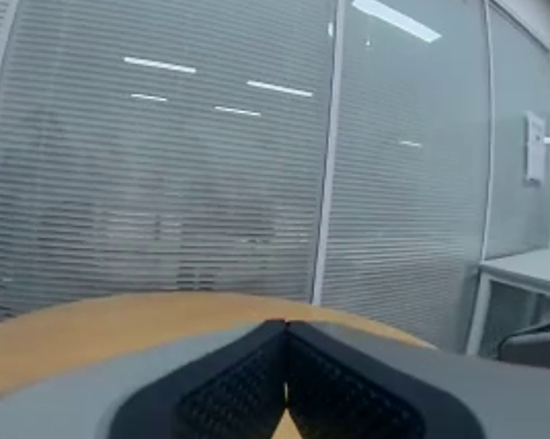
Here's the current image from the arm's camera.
the table at 99,341 → the spot at 15,148 length:
59 cm
depth to the spot at 503,191:
163 cm
depth to the table at 99,341:
59 cm
depth of the spot at 163,146:
88 cm
distance from camera to the spot at 512,161:
164 cm
farther target (the spot at 15,148, the spot at 528,52):
The spot at 528,52
measured distance the spot at 163,146 to the spot at 120,247:
33 cm
farther from lens, the spot at 120,247 or the spot at 333,66:
The spot at 333,66
